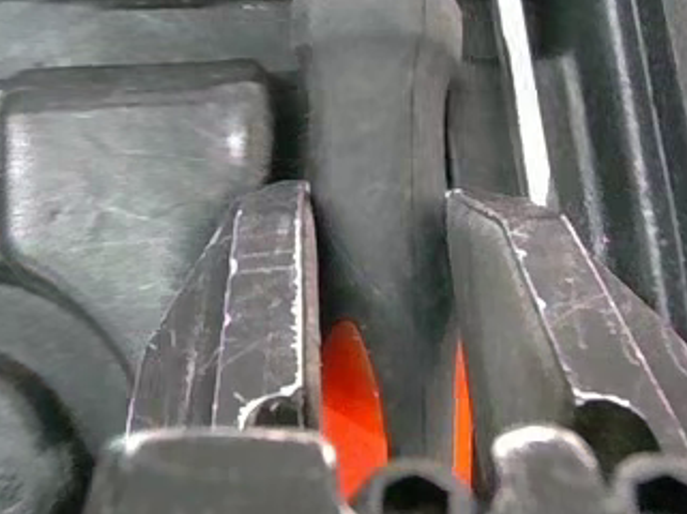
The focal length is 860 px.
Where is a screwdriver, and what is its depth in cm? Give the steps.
Pixel: (377, 31)
Edges: (302, 80), (456, 65)
Size in the image = √((456 − 302)² + (80 − 65)²) = 155 px
True size ≈ 2.0 cm
Distance = focal length × true size ÷ size in the image = 860 × 2.0 ÷ 155 = 11.1 cm
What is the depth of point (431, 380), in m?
0.10
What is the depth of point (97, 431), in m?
0.10
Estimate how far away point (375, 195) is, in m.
0.10
